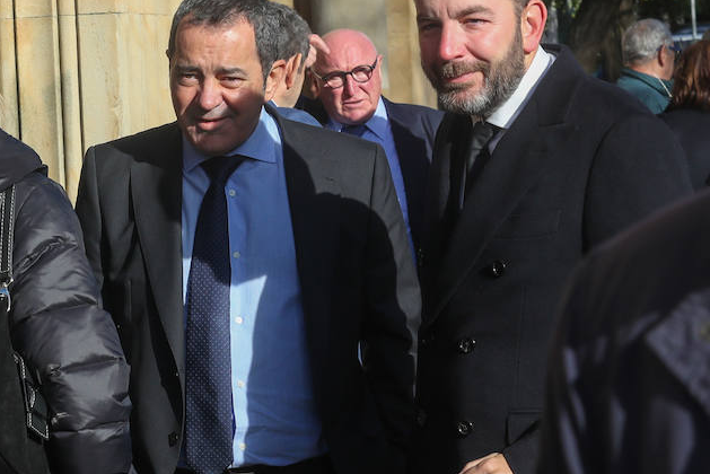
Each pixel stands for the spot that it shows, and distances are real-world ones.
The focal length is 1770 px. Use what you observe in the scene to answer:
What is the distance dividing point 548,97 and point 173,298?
912 mm

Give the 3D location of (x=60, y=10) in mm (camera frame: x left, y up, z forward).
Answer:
(949, 731, 5671)

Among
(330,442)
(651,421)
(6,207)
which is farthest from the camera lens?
(330,442)

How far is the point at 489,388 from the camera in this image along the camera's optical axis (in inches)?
138

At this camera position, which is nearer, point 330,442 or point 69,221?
point 69,221

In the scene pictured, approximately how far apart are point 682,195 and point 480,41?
51 centimetres

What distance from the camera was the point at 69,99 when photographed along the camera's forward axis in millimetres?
5680

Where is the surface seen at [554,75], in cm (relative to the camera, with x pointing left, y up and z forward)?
(-41, 33, 366)

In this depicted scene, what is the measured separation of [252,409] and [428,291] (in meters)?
0.48

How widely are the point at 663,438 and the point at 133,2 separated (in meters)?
4.50

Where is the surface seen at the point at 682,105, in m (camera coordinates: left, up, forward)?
(-1.30, 0.52, 7.19)

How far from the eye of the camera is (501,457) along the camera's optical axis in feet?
11.2

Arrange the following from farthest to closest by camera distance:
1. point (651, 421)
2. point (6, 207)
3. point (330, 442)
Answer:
1. point (330, 442)
2. point (6, 207)
3. point (651, 421)

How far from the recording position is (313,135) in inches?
160

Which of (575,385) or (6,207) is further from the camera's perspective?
(6,207)

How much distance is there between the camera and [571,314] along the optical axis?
1550mm

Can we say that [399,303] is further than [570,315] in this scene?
Yes

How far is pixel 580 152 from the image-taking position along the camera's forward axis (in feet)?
11.5

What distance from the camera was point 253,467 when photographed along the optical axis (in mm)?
3812

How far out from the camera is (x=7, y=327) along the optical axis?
10.2ft

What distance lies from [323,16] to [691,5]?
99.8ft

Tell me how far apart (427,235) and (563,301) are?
216 cm

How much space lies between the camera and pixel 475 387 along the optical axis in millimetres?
3508
